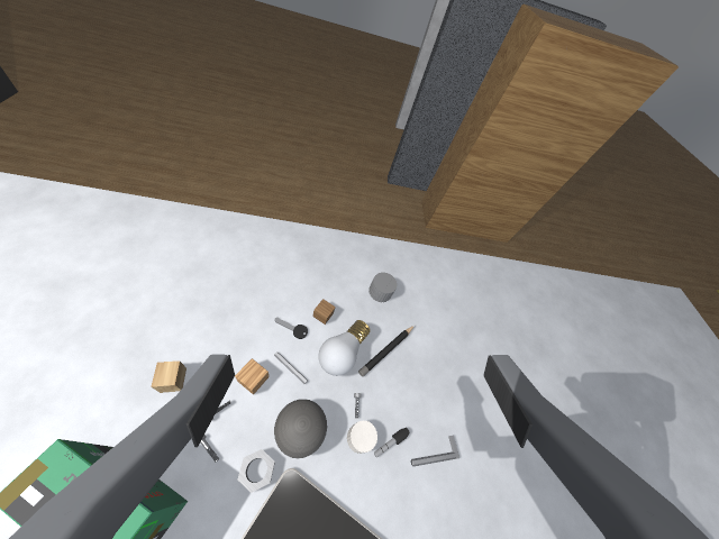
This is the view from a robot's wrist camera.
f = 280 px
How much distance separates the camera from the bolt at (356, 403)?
35.7 cm

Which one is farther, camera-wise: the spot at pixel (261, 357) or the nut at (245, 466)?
the spot at pixel (261, 357)

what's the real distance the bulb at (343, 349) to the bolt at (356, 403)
7.3 cm

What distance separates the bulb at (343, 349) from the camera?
34.9 cm

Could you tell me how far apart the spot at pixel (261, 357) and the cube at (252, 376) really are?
4.1 cm

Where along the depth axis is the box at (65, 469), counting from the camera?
20.4 cm

